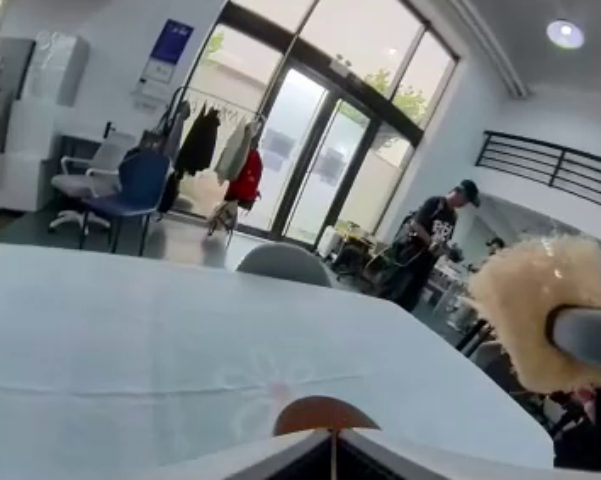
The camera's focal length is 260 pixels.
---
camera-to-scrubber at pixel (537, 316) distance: 3.9 inches
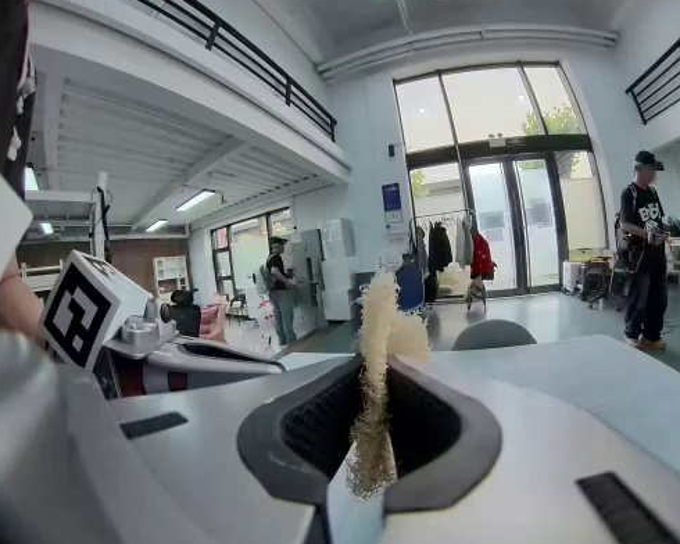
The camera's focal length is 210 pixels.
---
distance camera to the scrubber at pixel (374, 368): 3.5 inches
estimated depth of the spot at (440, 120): 120.1 inches
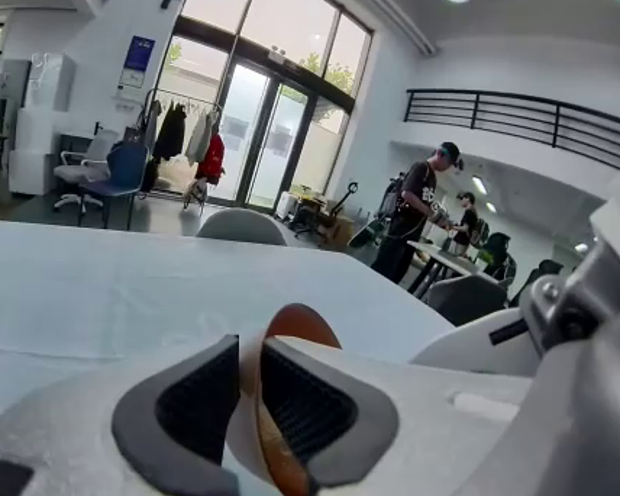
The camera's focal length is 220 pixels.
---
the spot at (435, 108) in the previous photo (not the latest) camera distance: 120.2 inches
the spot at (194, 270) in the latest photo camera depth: 14.1 inches
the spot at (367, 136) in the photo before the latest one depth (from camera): 134.8 inches
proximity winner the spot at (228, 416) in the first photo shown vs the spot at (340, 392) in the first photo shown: the spot at (228, 416) in the first photo shown
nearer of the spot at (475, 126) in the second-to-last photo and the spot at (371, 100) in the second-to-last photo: the spot at (475, 126) in the second-to-last photo
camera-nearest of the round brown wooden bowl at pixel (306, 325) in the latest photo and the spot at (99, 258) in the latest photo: the round brown wooden bowl at pixel (306, 325) in the latest photo
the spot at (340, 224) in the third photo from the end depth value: 164.3 inches
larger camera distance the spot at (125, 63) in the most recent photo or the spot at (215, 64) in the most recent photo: the spot at (215, 64) in the most recent photo
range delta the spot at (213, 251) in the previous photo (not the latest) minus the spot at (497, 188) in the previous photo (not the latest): 93.8 inches
